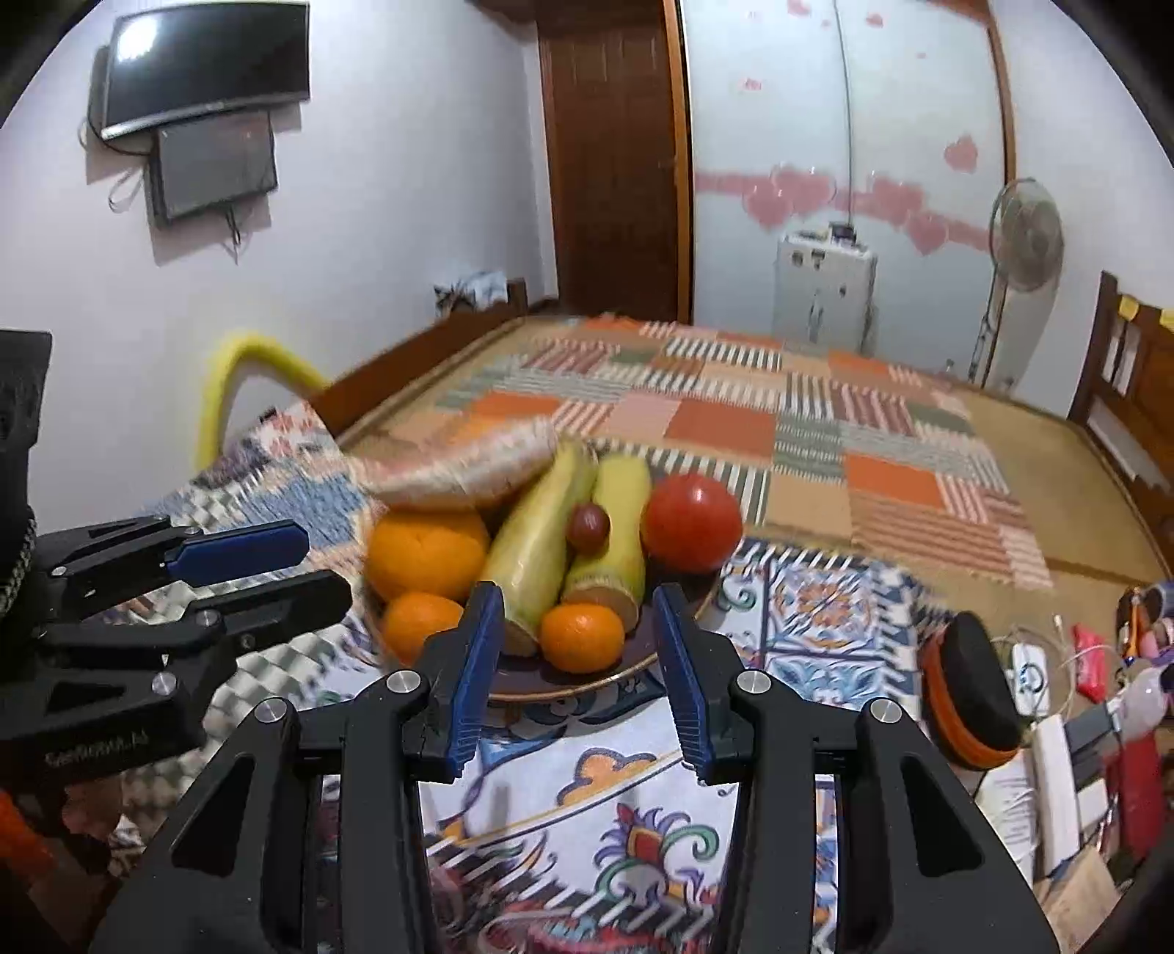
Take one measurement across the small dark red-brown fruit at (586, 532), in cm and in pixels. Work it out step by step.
True size ~ 2.2 cm
Edges: (581, 553), (594, 504)
Size in the image = sqrt((594 - 581)**2 + (553 - 504)**2) = 51 px
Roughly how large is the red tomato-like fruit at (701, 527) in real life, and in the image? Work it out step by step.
True size ~ 4.6 cm
Edges: (647, 504), (738, 543)
Size in the image = sqrt((738 - 647)**2 + (543 - 504)**2) = 99 px
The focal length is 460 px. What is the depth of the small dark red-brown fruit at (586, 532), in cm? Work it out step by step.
Depth = focal length * true size / size in the image = 460 * 2.2 / 51 = 19.8 cm
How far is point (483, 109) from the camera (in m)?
1.72
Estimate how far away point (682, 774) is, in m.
0.15
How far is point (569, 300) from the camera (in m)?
2.76
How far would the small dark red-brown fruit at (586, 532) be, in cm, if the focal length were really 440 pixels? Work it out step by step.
Depth = focal length * true size / size in the image = 440 * 2.2 / 51 = 19.0 cm
